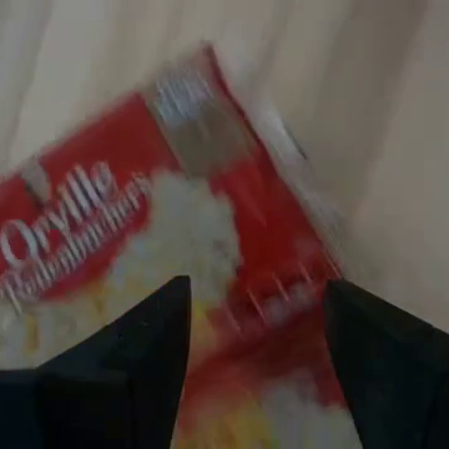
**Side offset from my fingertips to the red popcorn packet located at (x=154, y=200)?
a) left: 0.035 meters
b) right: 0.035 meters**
a) left: 0.035 meters

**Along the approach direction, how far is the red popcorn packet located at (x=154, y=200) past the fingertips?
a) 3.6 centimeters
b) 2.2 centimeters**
a) 3.6 centimeters

